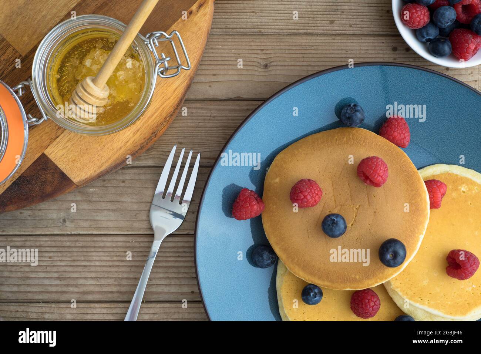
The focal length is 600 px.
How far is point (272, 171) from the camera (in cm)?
42.5
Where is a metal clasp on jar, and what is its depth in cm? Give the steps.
Pixel: (162, 58)
Endpoints: (155, 31), (177, 74)
Apparent size = sqrt((177 - 155)^2 + (74 - 31)^2) = 48 px
True size ≈ 3.2 cm
Depth = focal length * true size / apparent size = 600 * 3.2 / 48 = 40.0 cm
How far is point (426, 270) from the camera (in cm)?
42.7
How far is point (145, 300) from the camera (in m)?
0.45
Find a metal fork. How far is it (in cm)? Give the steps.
Pixel: (165, 217)
Endpoints: (130, 320), (191, 151)
Apparent size = sqrt((191 - 130)^2 + (320 - 151)^2) = 180 px
True size ≈ 13.2 cm
Depth = focal length * true size / apparent size = 600 * 13.2 / 180 = 44.0 cm
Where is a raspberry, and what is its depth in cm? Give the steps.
Pixel: (306, 193)
Endpoints: (289, 195), (322, 191)
Apparent size = sqrt((322 - 289)^2 + (195 - 191)^2) = 33 px
True size ≈ 2.2 cm
Depth = focal length * true size / apparent size = 600 * 2.2 / 33 = 40.0 cm
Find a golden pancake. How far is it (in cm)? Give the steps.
Pixel: (347, 201)
Endpoints: (262, 214), (428, 203)
Apparent size = sqrt((428 - 262)^2 + (214 - 203)^2) = 166 px
True size ≈ 11.7 cm
Depth = focal length * true size / apparent size = 600 * 11.7 / 166 = 42.3 cm
